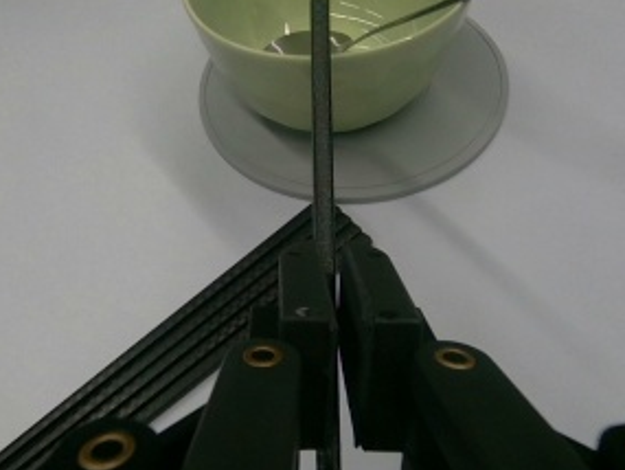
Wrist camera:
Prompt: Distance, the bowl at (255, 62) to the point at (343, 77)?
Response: It comes to 0.032 m.

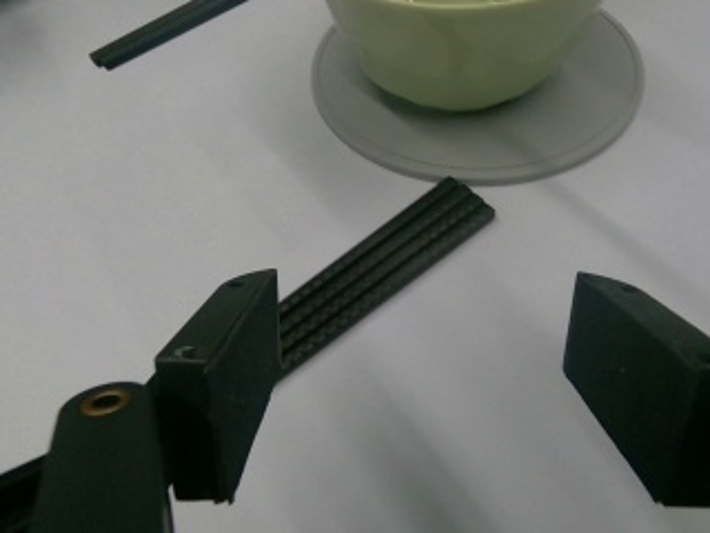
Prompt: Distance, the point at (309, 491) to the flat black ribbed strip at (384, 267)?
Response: It comes to 0.079 m.

